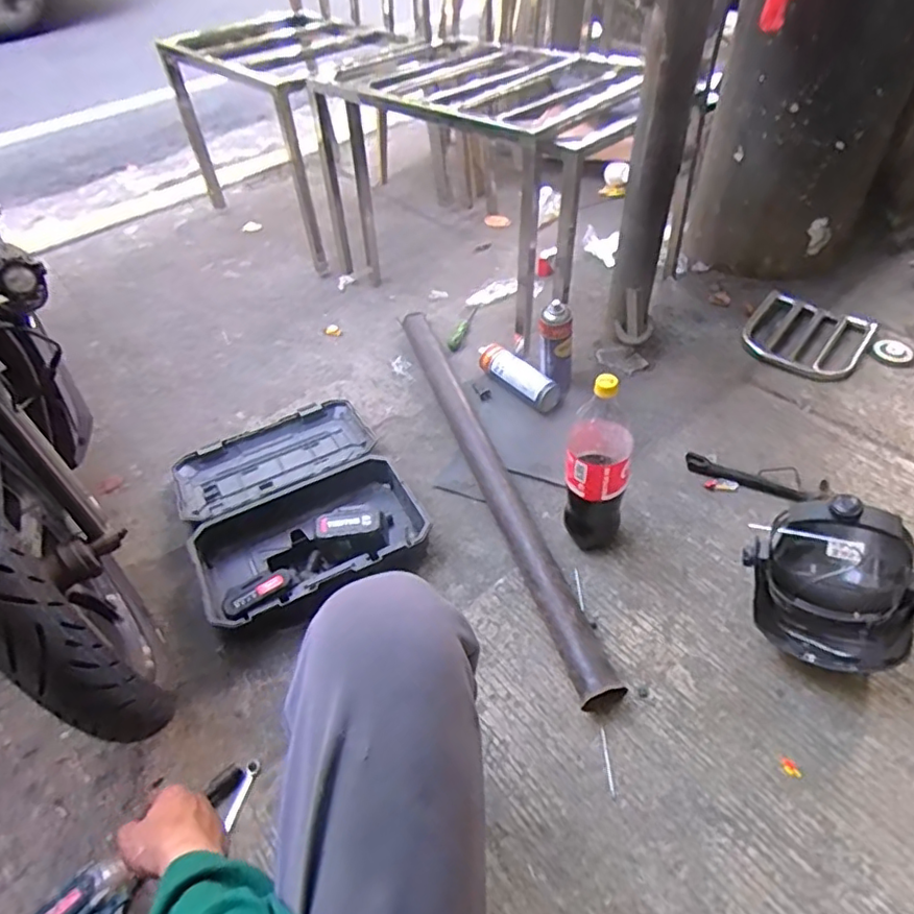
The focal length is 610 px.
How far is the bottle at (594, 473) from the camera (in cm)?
93.6
